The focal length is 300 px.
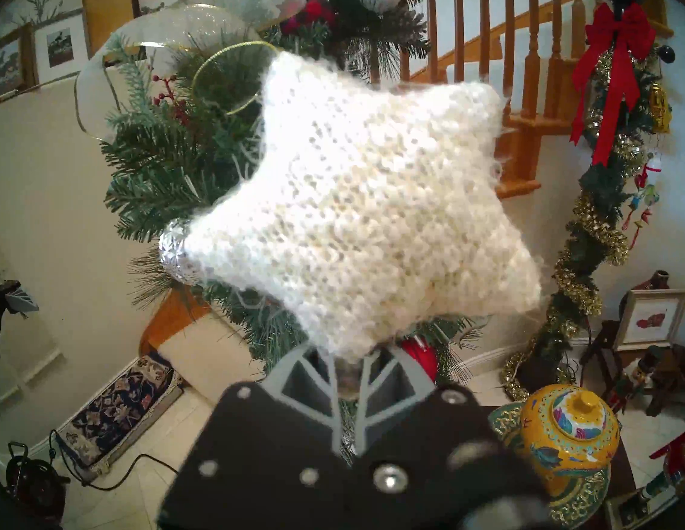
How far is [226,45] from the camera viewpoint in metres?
0.230

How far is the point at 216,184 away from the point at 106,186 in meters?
1.364

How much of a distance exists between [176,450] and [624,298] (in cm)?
201.3

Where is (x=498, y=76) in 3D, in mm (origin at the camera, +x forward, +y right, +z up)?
(752, 451, 547)

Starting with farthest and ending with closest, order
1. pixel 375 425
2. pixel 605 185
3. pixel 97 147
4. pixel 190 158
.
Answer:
pixel 97 147
pixel 605 185
pixel 190 158
pixel 375 425

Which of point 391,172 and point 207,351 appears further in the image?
point 207,351

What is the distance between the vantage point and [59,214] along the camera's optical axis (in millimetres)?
1032

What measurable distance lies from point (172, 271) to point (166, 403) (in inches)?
58.44

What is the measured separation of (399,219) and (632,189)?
1.092 metres

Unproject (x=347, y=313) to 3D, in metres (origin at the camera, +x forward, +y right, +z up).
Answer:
(0.087, 0.001, -0.015)

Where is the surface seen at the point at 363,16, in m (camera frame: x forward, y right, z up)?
(0.383, 0.030, 0.368)

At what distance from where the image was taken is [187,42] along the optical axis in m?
0.210

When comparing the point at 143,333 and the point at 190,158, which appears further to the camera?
the point at 143,333

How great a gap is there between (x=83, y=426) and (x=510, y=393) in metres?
1.979

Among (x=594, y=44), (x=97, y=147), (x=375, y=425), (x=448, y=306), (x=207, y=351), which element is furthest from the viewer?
(x=207, y=351)

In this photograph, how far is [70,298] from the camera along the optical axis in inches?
44.56

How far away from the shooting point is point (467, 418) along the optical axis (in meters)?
0.066

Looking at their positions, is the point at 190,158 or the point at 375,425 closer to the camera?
the point at 375,425

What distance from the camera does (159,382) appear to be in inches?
53.25

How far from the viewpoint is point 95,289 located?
1.232 metres

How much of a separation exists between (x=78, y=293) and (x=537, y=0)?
204.0cm

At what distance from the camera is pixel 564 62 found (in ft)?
2.382

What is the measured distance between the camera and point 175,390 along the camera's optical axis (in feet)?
4.673
